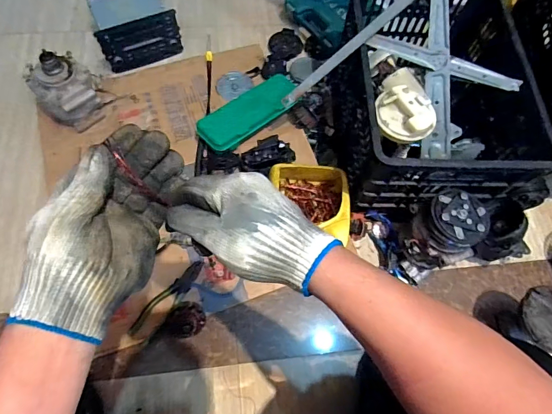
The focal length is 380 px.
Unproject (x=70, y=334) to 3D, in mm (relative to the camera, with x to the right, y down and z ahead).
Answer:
(-143, 89, 262)

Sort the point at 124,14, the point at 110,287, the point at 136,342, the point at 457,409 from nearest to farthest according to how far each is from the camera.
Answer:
the point at 457,409, the point at 110,287, the point at 136,342, the point at 124,14

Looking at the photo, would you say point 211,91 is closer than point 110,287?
No

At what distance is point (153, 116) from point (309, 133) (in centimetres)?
41.4

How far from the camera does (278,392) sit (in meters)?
0.746

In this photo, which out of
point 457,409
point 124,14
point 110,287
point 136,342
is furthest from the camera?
point 124,14

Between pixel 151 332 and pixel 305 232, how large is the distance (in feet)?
1.965

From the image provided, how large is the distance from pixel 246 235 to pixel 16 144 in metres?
0.939

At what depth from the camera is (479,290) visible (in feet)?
2.791

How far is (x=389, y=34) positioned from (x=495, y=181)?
13.82 inches

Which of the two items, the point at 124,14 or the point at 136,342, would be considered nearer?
the point at 136,342

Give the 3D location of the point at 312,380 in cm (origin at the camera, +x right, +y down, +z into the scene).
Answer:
(7.3, 34.8, 75.5)

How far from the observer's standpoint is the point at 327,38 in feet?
3.465

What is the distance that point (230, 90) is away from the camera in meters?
1.025

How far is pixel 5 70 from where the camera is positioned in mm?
1042

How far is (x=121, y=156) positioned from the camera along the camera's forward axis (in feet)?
0.997

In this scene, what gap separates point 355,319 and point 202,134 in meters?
0.716

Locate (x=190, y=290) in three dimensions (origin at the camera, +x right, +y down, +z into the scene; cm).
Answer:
(-18.3, 17.8, 79.8)

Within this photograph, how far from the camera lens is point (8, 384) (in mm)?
242

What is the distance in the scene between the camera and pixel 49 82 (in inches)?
33.84

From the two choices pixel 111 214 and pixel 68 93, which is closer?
pixel 111 214

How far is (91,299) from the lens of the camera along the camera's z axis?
27.0 centimetres

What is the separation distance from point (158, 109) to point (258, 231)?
837mm
